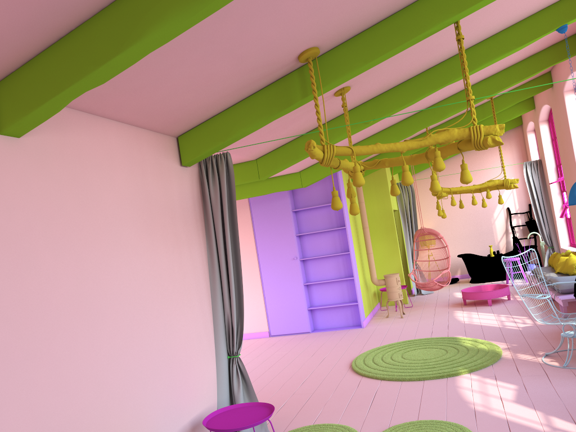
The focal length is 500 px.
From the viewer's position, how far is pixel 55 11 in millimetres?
2481

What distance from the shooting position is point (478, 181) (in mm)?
13546

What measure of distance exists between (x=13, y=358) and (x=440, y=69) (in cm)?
527

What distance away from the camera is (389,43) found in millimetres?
4117

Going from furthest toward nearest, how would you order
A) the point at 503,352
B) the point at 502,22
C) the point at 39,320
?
the point at 503,352 > the point at 502,22 > the point at 39,320

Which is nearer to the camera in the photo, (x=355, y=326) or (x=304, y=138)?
(x=304, y=138)

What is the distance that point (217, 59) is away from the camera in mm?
3622

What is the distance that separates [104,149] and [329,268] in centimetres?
635

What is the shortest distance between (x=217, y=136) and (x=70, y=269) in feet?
6.37

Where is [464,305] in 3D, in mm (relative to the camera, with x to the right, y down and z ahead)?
(3449, 1642, 9756)

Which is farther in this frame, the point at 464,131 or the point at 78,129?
the point at 464,131

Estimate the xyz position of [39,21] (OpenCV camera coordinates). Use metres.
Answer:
(-1.24, -1.01, 2.50)

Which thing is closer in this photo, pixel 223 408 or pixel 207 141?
pixel 223 408

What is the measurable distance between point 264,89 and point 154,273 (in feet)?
6.14

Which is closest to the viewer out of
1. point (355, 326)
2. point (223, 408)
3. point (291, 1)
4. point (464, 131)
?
point (291, 1)

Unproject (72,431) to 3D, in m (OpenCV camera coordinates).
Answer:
(-1.30, 1.26, 3.00)

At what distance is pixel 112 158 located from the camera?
379 cm

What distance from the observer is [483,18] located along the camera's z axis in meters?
5.09

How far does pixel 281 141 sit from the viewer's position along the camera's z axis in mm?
6356

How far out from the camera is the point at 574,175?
344 inches

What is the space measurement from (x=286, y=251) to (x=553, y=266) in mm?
5052

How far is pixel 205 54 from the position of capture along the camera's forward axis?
3483 mm

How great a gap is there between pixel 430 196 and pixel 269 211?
615cm
